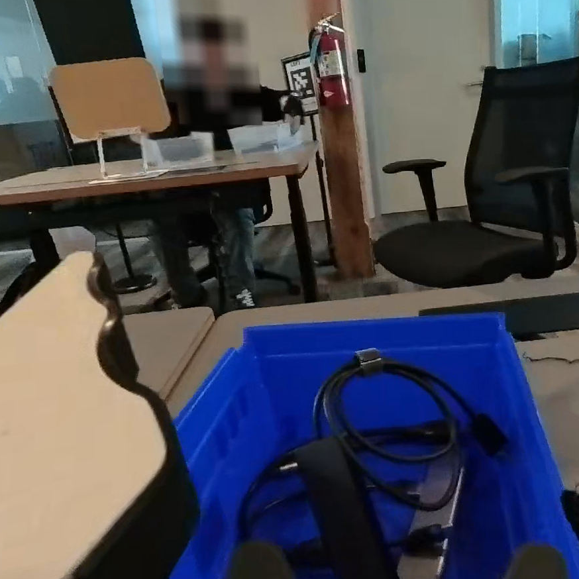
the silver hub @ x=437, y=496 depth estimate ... 0.359 metres
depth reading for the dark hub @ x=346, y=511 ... 0.284 metres
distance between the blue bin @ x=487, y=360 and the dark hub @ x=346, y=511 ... 0.182 metres
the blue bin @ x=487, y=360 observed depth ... 0.400 metres
